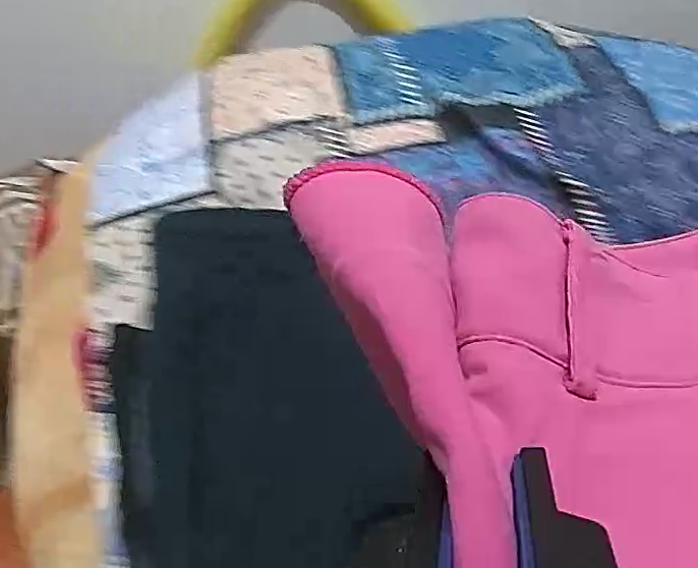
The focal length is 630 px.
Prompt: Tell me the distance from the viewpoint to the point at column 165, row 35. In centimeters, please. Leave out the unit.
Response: 126.5

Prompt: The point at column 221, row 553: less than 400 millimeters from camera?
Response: Yes

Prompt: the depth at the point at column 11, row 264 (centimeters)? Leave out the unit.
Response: 66.7

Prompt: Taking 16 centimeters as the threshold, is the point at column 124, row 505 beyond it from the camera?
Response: Yes

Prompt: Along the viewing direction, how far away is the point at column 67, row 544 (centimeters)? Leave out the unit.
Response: 36.4

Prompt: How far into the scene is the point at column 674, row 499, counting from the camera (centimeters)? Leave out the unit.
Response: 12.1

